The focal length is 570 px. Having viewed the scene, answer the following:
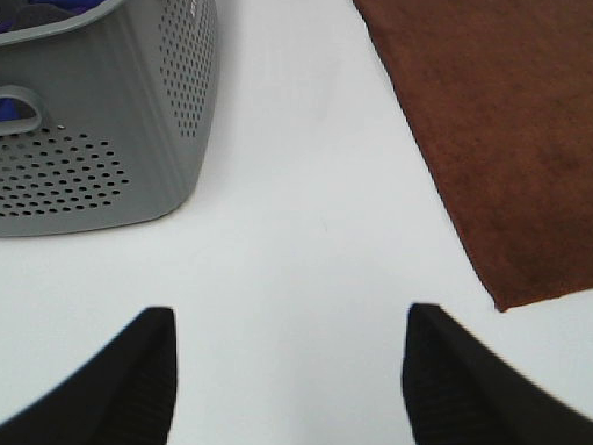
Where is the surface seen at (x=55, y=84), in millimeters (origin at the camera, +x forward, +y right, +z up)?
(338, -144, 82)

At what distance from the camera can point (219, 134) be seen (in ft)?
1.713

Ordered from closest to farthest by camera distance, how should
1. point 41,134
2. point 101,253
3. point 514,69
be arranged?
1. point 41,134
2. point 101,253
3. point 514,69

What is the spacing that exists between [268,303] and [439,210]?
0.493 feet

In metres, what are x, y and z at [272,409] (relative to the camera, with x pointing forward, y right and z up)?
(0.365, -0.015, -0.116)

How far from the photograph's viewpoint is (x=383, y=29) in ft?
1.935

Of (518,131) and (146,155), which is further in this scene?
(518,131)

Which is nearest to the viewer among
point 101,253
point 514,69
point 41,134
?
point 41,134

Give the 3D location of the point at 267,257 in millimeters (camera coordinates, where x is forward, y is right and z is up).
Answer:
(435, -22, -26)

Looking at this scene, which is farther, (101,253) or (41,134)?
(101,253)

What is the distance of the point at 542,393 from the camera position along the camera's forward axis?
87 mm

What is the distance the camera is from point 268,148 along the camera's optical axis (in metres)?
0.504

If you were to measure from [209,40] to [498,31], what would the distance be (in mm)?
286

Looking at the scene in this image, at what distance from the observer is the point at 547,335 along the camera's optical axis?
37.7 cm

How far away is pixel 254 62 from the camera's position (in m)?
0.581

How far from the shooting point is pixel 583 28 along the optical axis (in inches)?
21.93

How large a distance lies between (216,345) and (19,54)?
0.219m

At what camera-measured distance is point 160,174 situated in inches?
16.93

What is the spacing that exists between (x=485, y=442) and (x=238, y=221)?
385 millimetres

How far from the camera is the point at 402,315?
0.395 meters

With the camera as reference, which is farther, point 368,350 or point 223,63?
point 223,63

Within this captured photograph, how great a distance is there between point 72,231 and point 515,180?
355 mm

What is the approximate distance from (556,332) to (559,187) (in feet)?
0.406
